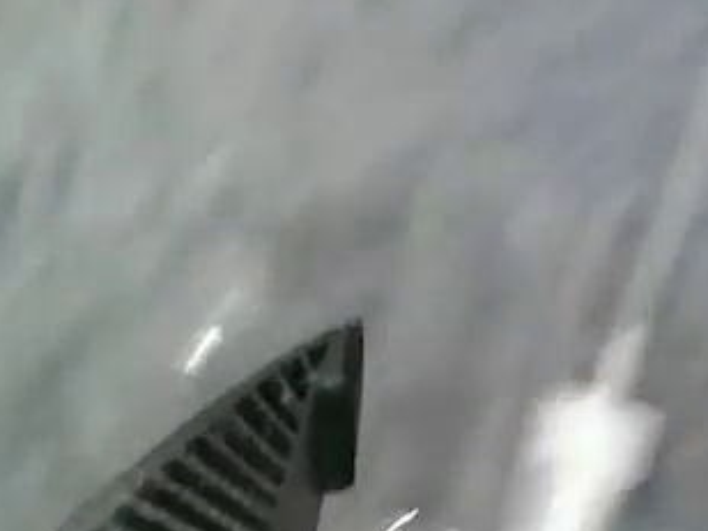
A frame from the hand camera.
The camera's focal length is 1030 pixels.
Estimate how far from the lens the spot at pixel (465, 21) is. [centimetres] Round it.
28 cm.
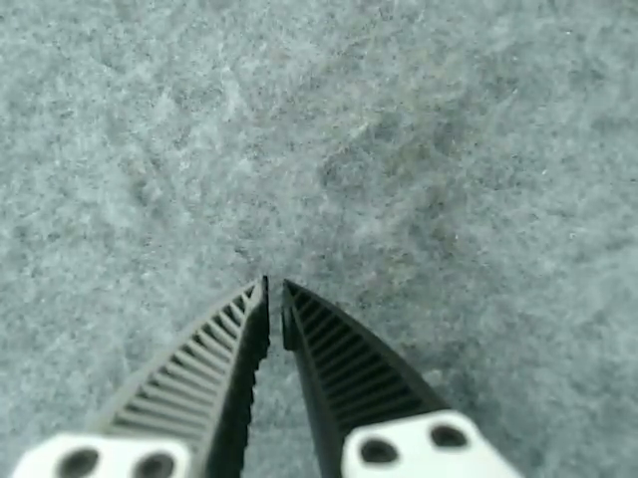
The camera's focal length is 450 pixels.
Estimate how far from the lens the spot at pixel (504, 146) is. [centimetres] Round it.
15 cm.
